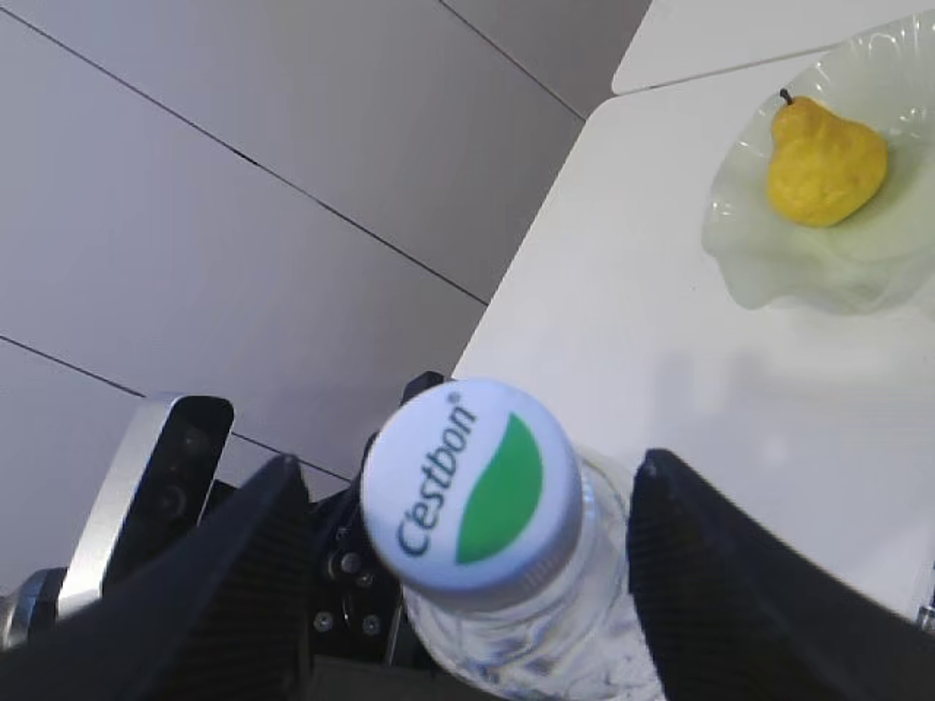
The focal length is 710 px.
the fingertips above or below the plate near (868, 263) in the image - below
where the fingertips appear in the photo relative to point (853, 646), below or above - above
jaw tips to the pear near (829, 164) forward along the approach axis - 36.0 cm
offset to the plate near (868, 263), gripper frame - 26.9 cm right, 8.6 cm down, 33.7 cm forward
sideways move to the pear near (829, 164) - 24.2 cm right
